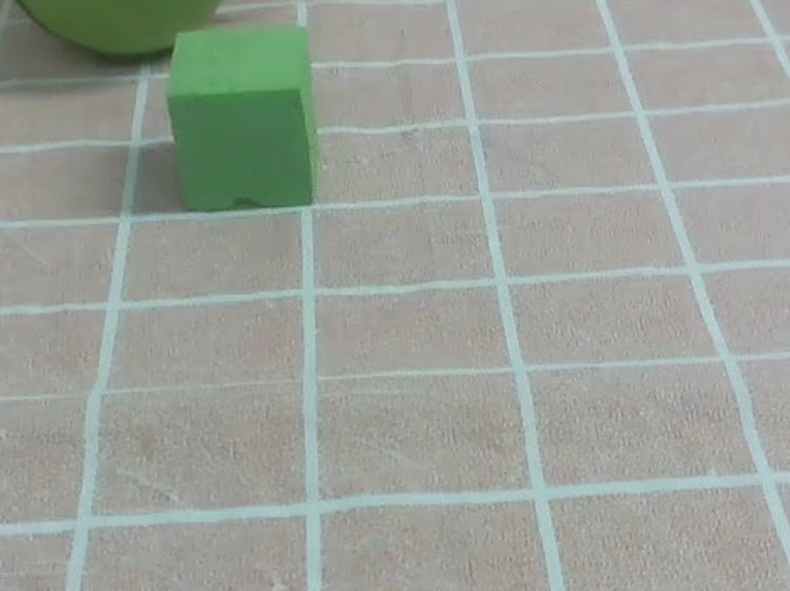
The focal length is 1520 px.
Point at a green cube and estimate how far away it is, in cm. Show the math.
Location: (240, 69)
Endpoints: (238, 28), (246, 205)
Span in the image = sqrt((246 - 238)^2 + (205 - 28)^2) = 177 px
Actual span: about 4.6 cm
Depth = focal length * actual span / span in the image = 1520 * 4.6 / 177 = 39.5 cm
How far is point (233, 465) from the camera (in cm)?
33.0
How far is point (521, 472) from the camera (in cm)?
32.5
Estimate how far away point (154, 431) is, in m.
0.339
